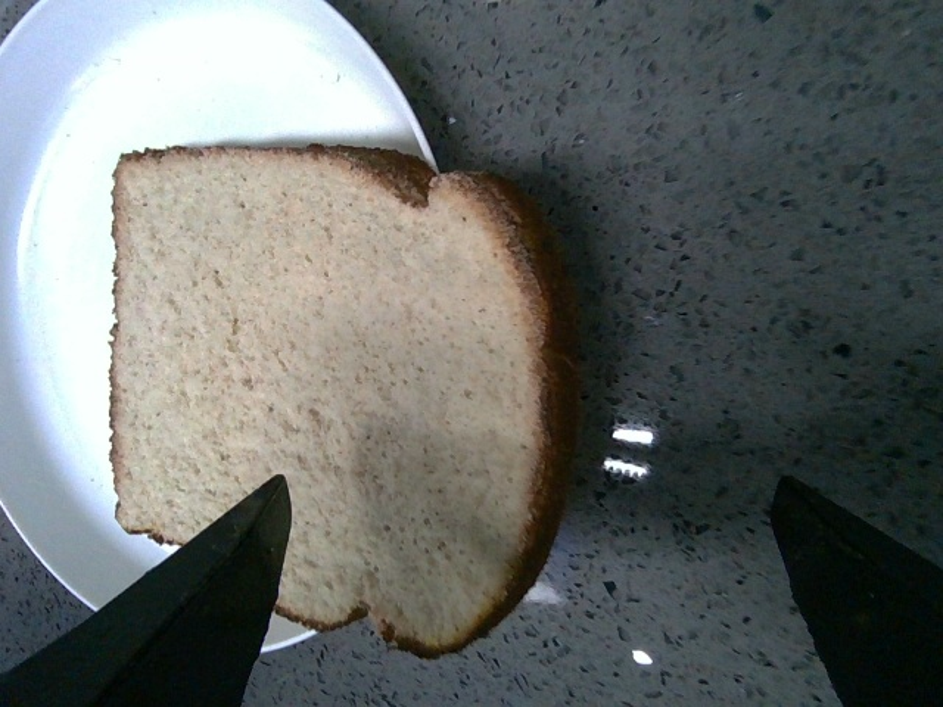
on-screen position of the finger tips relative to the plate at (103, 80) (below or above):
Below.
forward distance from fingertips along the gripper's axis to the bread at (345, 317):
33 millimetres.
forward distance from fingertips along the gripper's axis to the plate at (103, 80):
109 millimetres.
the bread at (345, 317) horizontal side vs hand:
Left.
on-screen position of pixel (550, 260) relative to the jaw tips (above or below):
Above.
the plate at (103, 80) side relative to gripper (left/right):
Left.
